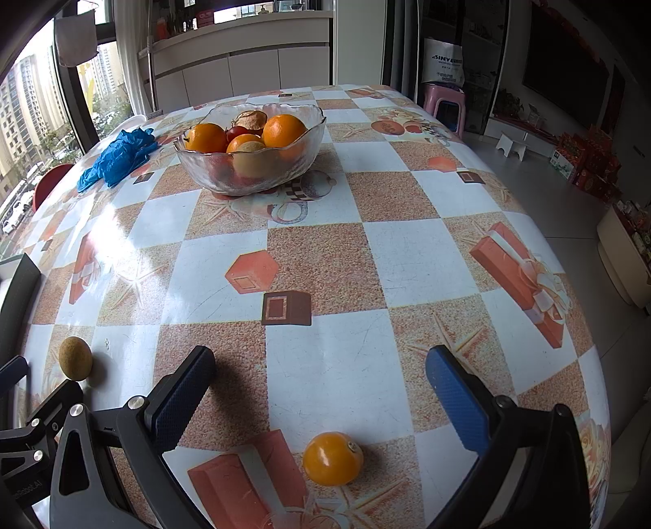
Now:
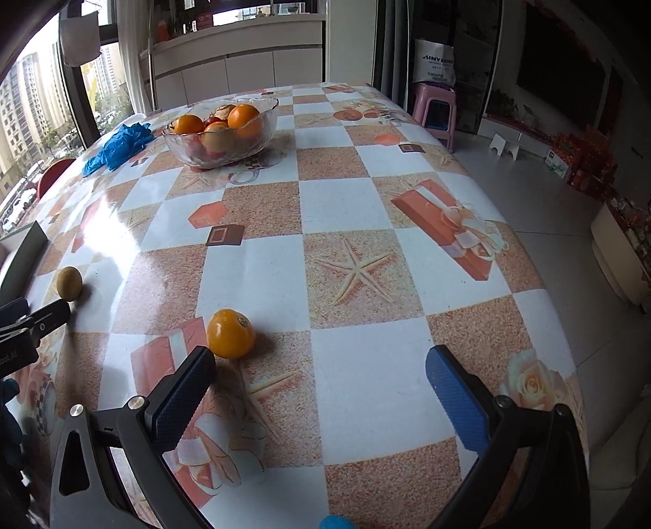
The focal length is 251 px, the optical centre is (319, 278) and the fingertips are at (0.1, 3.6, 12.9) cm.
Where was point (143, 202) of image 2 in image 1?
[155, 240]
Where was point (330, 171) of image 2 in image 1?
[395, 208]
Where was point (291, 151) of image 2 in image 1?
[339, 176]
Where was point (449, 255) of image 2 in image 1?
[532, 321]
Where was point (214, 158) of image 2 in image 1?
[247, 184]
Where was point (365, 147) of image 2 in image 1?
[421, 173]
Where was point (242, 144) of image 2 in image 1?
[283, 167]
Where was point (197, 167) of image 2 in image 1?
[222, 194]
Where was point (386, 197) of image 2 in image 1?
[464, 248]
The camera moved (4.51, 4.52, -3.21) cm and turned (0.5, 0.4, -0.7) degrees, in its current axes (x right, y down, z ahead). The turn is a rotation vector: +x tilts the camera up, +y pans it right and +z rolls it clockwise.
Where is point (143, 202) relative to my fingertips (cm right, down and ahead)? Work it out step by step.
Match in image 1: (155, 240)
Lens distortion: too large to triangulate
Depth by eye ≈ 19.2 cm
Right of the camera ≈ -17.1 cm
Down from the camera ≈ -7.4 cm
Offset = (right, down, depth) - fingertips = (-17.1, -7.4, 19.2) - (0.1, 3.6, 12.9) = (-17.2, -11.0, 6.3) cm
Is that point where the fingertips would close? no
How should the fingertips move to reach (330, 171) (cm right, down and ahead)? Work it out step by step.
Match in image 1: (395, 208)
Lens distortion: small
Corrected for the turn = (395, 208) rotated by (-0.5, -0.4, 0.7) degrees = (394, 211)
Disparity in x = 394 - 330 = 64 px
Pixels from centre = 394 - 319 = 75 px
Depth = (focal length · move right - pixels from centre · move ahead) / disparity = (251 · 4.51 - 75 · (-3.21)) / 64 = (1132.01 - (-240.75)) / 64 = 1372.76 / 64 = 21.4 cm
Right of the camera ≈ 1.1 cm
Down from the camera ≈ -9.8 cm
Offset = (right, down, depth) - fingertips = (1.1, -9.8, 21.4) - (0.1, 3.6, 12.9) = (1.0, -13.4, 8.5) cm
Is that point where the fingertips would close? no
